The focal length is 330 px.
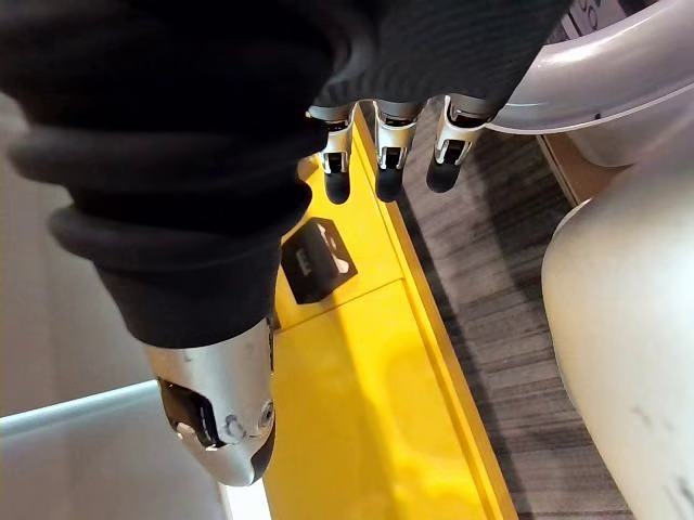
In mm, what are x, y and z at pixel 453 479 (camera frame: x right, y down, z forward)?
(148, 268, 425)

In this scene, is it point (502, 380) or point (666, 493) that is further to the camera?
point (502, 380)

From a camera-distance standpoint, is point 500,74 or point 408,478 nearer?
point 500,74

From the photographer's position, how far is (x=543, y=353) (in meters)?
0.552

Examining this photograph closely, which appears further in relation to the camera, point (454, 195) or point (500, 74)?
point (454, 195)

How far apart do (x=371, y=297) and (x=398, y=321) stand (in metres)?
0.053

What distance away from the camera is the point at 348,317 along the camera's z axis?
0.511 m

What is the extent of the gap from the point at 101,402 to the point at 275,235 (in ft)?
3.028

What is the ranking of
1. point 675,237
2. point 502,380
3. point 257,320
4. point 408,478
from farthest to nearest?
point 502,380 > point 408,478 > point 675,237 > point 257,320

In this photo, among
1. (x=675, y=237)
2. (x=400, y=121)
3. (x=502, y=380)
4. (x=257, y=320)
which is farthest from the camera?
(x=502, y=380)

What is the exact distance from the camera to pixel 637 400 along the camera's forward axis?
104 mm

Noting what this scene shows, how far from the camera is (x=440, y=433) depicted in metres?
0.434

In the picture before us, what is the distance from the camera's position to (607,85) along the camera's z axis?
17.4 centimetres

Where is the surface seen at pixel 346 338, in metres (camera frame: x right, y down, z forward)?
(0.012, 0.104, 0.513)

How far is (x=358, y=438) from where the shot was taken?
0.496m

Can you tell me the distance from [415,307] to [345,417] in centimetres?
20.8

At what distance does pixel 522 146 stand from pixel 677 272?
0.575 metres

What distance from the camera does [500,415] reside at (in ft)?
1.920

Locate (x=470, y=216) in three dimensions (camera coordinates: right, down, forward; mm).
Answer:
(248, -105, 623)

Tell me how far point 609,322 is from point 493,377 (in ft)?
1.789

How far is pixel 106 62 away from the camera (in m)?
0.036

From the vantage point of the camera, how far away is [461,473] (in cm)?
42.2

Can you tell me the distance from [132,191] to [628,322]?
13.7 cm
